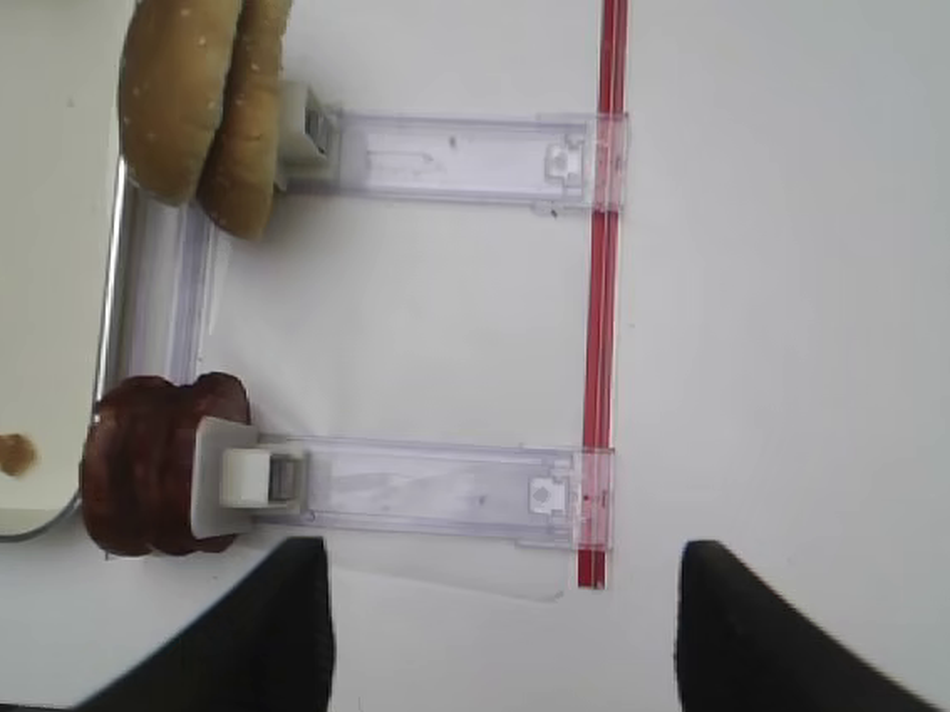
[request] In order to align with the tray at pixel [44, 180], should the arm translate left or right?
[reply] Left
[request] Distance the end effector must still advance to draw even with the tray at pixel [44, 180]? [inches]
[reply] 9.4 inches
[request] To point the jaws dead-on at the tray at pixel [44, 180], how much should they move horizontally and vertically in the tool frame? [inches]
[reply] 7.2 inches to the left, 1.0 inches up
